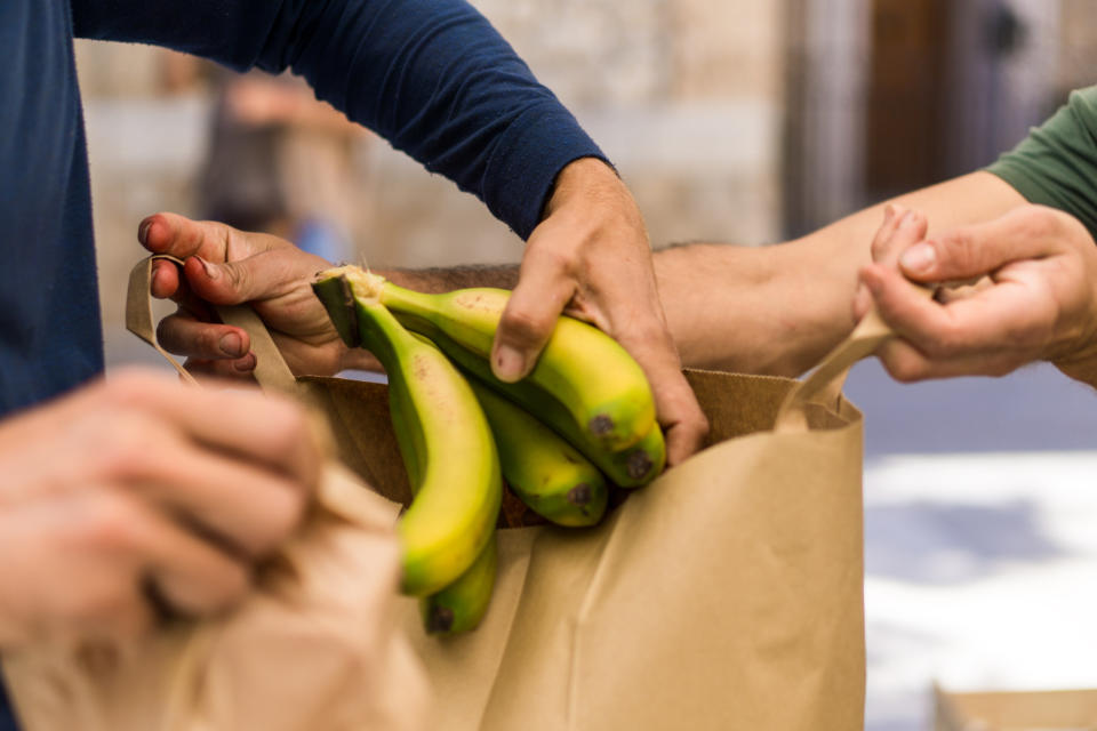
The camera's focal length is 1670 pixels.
How far away from the viewer does the bunch of bananas at pixel (491, 427) sit? 36.4 inches
Checking: how far is the bunch of bananas at pixel (491, 427) from the green banana at pixel (425, 439)? 3.1 inches
Of the point at (437, 537) and the point at (609, 308), which sits deeper in the scene? the point at (609, 308)
Distance of the green banana at pixel (425, 439) from the lens? 33.6 inches
How far into the scene is the point at (775, 296), counting from the camera? 46.8 inches
What's the range from the camera to the point at (121, 14)? 40.0 inches
Let me check the distance from the point at (775, 296) to the point at (121, 14). 19.0 inches
